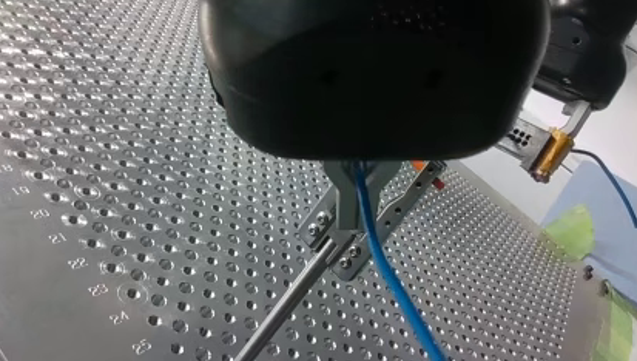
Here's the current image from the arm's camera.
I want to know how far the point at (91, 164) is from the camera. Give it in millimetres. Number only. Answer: 323
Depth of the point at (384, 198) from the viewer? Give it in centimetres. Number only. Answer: 53.0
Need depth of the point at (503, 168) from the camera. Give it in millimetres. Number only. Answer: 1025
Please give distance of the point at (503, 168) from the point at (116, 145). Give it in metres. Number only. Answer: 0.872
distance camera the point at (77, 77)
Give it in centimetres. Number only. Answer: 39.5
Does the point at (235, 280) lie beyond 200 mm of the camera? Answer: Yep.
